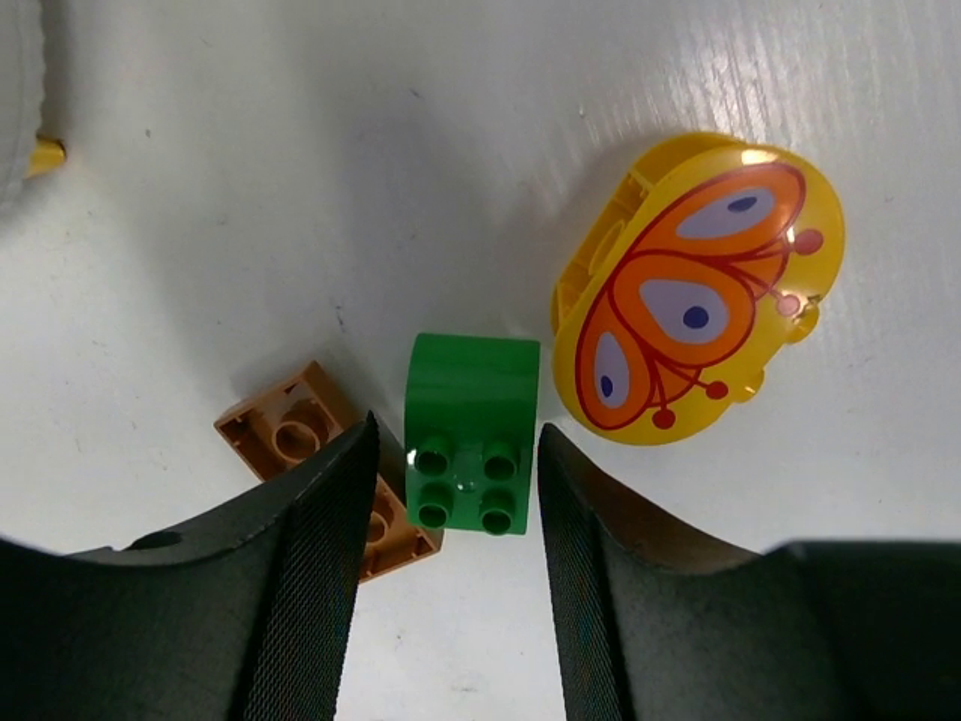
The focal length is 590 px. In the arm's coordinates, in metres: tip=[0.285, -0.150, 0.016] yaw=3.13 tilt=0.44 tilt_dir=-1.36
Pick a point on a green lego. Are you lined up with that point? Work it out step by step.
Green lego: at (472, 386)
Spot straight below the gripper: (455, 434)
Error right in the picture ≈ 0.004 m
Error up in the picture ≈ 0.014 m
Picture right, in the arm's axes = (cos(yaw), sin(yaw)) = (cos(3.13), sin(3.13)) = (-1.000, 0.012)
Picture up, in the arm's axes = (-sin(yaw), cos(yaw)) = (-0.012, -1.000)
Move = error right × picture right + error up × picture up = 0.004 × (-1.000, 0.012) + 0.014 × (-0.012, -1.000) = (-0.004, -0.014) m
Target = tip + move = (0.285, -0.150) + (-0.004, -0.014) = (0.281, -0.164) m
Length of the move = √((-0.004)² + (-0.014)²) = 0.015 m
Lined up (within 0.02 m)? 0.015 < 0.02, so yes
